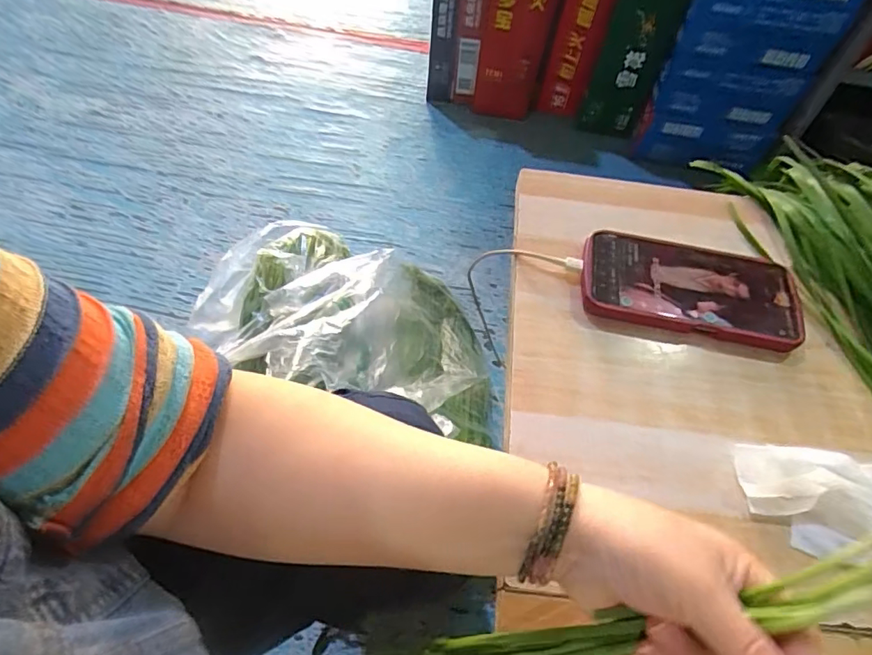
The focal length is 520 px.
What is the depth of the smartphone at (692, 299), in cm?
40.5
